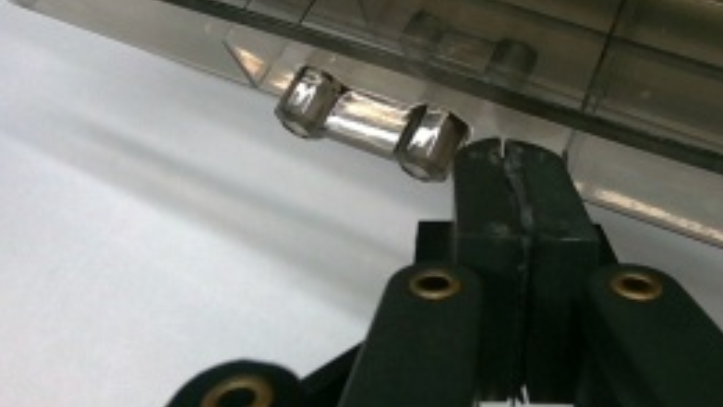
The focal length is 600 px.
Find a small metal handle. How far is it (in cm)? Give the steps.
Position in the image: (416, 134)
Opposite edges: (282, 91), (455, 152)
Size in pixels = √((455 − 282)² + (152 − 91)²) = 183 px
Physical size ≈ 3.2 cm
Depth = focal length × physical size / size in pixels = 600 × 3.2 / 183 = 10.5 cm
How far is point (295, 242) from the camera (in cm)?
15.8
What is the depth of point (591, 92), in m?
0.156
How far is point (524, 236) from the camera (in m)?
0.076
